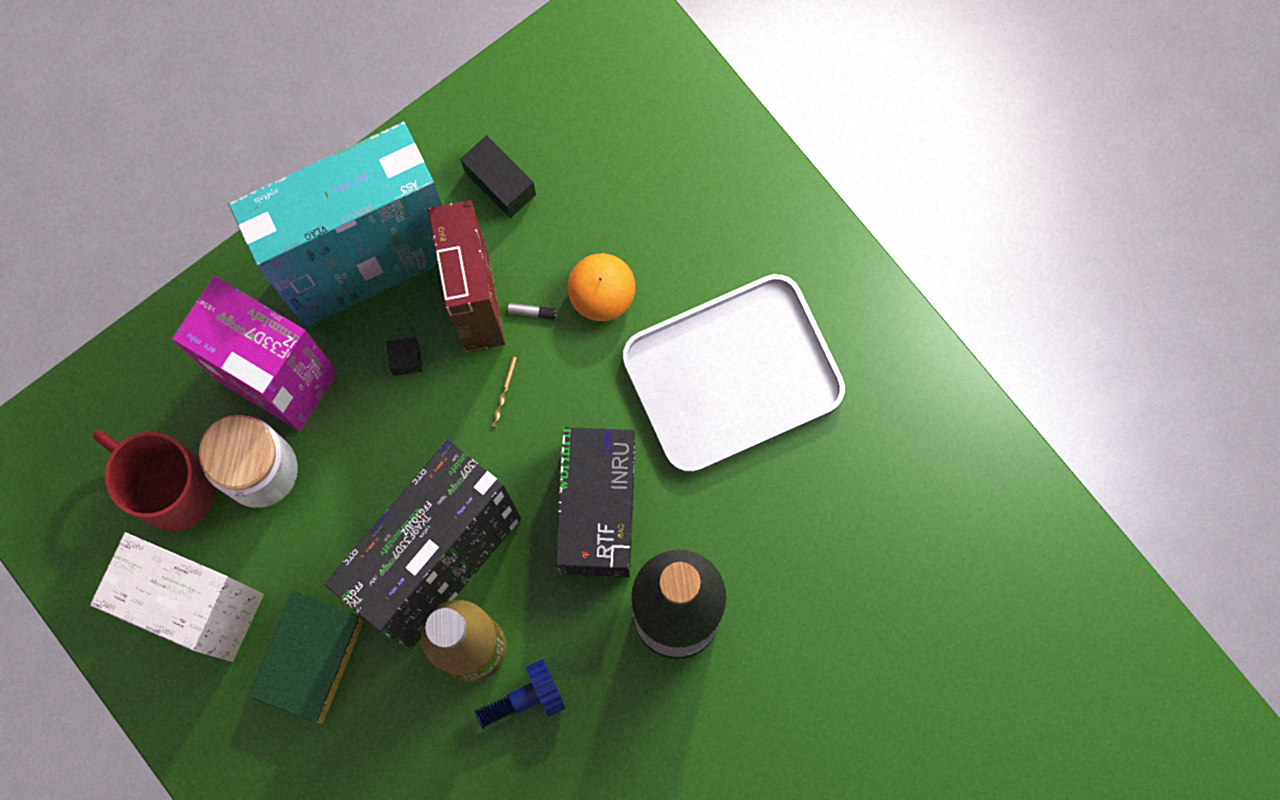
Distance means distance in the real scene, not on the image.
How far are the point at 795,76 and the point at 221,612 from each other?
1.418m

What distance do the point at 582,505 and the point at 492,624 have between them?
14.0cm

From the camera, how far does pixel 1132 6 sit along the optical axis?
277.3 centimetres

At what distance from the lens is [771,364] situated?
1780 mm

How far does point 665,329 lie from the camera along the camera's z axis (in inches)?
70.37

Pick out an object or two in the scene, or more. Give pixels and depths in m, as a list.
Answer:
- tray (733, 374): 1.779 m
- box (426, 545): 1.550 m

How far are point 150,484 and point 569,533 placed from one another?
39.4cm

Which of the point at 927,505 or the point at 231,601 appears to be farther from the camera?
the point at 927,505

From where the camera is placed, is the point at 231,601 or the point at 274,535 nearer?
the point at 231,601

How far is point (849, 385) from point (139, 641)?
68.0 centimetres

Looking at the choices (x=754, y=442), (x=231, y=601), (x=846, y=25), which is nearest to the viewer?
(x=231, y=601)

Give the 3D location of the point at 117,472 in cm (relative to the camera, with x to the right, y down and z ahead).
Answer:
(-45.6, 6.3, 169.8)

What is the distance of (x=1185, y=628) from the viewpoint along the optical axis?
173.2cm

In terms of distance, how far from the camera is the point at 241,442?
166.8cm

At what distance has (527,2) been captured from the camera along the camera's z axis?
2785mm

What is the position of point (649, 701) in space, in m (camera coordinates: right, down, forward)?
(0.008, 0.267, 1.725)

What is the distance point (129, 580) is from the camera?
62.94 inches

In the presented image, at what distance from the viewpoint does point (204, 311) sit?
162.2 cm
